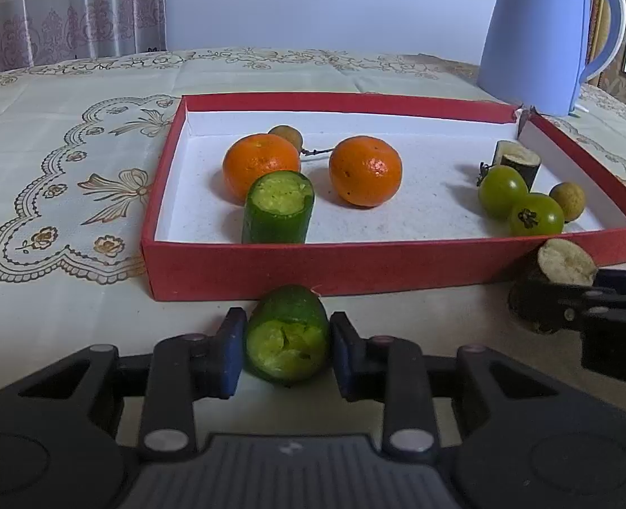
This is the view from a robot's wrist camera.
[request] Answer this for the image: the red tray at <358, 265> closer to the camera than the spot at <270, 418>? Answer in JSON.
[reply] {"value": false}
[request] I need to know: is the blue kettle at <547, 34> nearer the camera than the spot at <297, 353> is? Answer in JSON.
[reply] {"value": false}
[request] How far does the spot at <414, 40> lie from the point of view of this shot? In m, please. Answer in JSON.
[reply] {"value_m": 1.054}
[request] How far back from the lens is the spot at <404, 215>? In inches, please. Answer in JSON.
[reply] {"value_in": 10.0}
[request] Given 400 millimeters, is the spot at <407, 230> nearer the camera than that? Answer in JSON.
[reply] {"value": true}
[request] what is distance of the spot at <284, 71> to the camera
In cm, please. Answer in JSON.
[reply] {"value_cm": 49.1}
